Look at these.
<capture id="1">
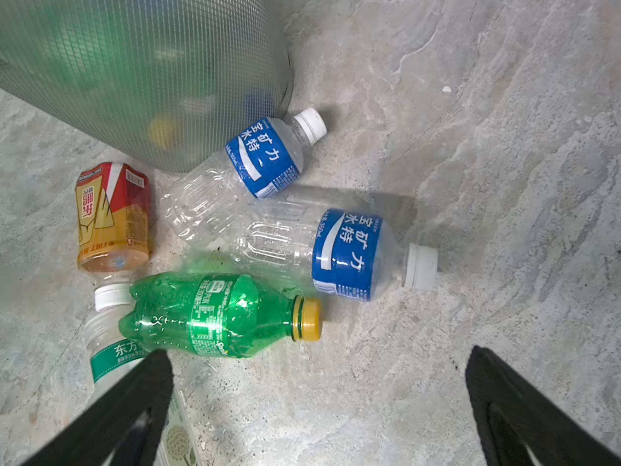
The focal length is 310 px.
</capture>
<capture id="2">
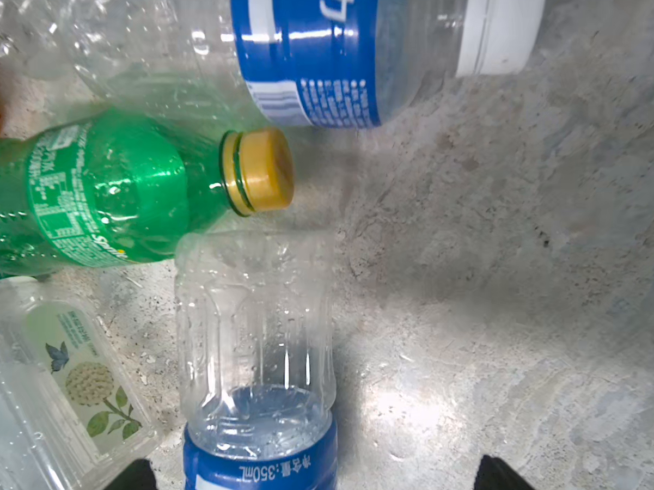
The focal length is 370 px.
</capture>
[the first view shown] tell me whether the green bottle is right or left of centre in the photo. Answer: Left
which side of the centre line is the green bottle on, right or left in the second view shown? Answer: Left
